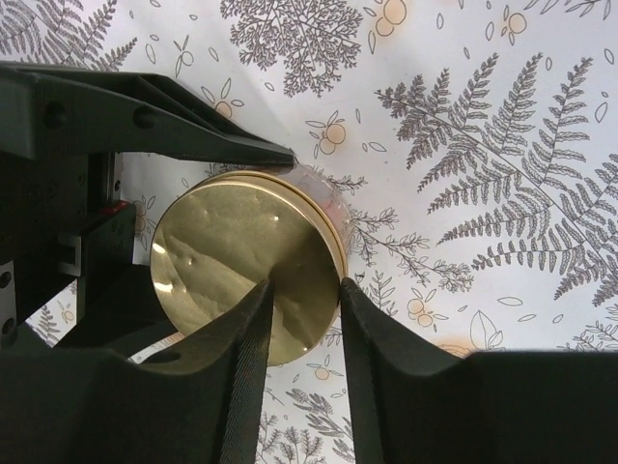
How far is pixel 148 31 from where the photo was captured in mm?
194

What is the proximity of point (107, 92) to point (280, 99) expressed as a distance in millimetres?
90

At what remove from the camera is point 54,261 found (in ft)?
0.554

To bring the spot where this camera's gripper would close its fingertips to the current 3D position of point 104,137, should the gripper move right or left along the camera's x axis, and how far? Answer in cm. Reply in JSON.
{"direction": "left", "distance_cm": 6.7}

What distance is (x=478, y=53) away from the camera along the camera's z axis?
6.59 inches

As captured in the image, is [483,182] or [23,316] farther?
[483,182]

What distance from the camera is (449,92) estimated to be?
0.175 m

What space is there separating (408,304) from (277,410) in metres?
0.124

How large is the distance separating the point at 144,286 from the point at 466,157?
7.07 inches

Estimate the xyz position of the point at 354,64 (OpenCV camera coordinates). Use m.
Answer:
(0.022, -0.082, 0.179)

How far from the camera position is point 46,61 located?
0.211 meters

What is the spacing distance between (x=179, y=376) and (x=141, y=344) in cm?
15.6

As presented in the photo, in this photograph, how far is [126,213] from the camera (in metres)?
0.202

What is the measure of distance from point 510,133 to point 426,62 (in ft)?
0.168

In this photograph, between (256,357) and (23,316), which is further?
(23,316)

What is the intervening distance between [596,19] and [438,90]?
6.5 cm

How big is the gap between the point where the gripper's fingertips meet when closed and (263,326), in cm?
5.1

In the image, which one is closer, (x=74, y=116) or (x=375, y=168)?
(x=74, y=116)

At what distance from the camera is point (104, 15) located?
0.642ft

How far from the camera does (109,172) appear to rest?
0.188 m

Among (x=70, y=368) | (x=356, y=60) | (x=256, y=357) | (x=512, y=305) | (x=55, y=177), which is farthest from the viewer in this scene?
(x=512, y=305)

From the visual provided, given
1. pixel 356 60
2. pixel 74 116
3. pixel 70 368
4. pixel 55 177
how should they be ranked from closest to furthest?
pixel 70 368 < pixel 74 116 < pixel 55 177 < pixel 356 60

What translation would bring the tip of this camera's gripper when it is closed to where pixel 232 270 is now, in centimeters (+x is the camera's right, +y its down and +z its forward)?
(-2.9, -0.6, 0.3)

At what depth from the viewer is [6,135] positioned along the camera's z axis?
0.102 metres

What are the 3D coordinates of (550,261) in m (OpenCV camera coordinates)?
(0.123, 0.013, 0.191)

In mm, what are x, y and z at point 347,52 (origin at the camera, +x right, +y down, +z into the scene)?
(18, -87, 178)

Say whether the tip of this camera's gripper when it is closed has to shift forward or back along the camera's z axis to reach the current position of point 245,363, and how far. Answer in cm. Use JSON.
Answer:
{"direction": "back", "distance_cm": 7.4}
